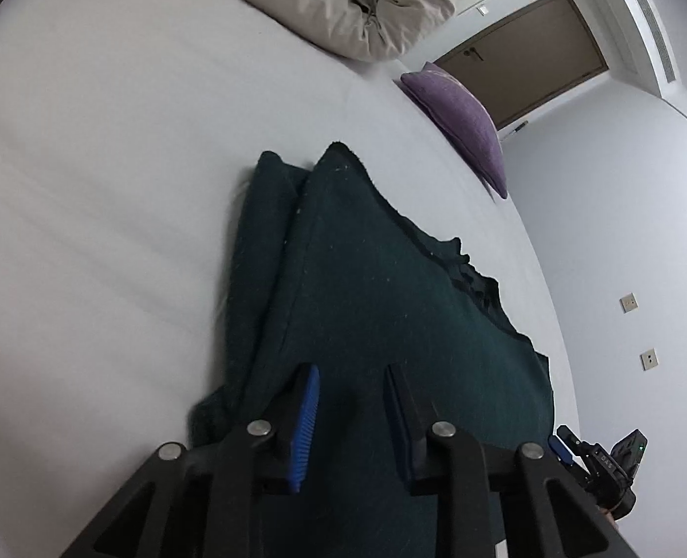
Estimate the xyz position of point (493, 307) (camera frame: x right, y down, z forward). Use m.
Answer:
(0.184, 0.034, 0.338)

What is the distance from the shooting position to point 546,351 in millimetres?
518

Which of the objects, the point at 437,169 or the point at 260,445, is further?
the point at 437,169

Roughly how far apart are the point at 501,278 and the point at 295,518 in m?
0.47

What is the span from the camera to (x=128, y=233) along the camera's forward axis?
103 mm

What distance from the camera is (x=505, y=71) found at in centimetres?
187.9

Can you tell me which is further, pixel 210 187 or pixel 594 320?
pixel 594 320

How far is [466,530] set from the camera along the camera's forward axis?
40mm

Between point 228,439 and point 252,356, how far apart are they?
44mm

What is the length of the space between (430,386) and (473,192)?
550 millimetres

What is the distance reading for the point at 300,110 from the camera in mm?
243

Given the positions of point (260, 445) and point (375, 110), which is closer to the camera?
point (260, 445)

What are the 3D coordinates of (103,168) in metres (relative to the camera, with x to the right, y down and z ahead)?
(-0.113, -0.054, 0.102)

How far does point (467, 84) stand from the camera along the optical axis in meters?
2.06

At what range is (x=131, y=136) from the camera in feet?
0.39

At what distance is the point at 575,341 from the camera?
1.22 m

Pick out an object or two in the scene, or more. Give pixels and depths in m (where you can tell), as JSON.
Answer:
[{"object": "brown door", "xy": [535, 56]}, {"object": "bed", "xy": [102, 199], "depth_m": 0.098}]

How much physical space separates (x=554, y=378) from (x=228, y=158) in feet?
2.23
